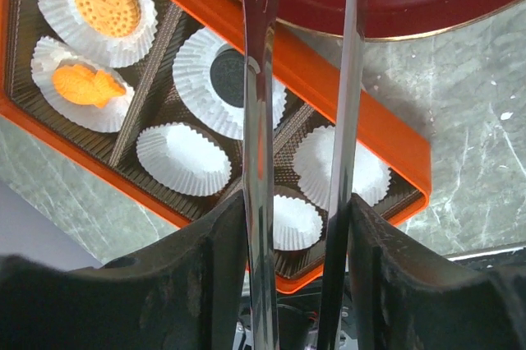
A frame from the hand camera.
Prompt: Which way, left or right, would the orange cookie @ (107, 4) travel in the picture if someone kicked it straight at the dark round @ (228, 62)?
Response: right

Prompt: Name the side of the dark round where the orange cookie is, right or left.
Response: left

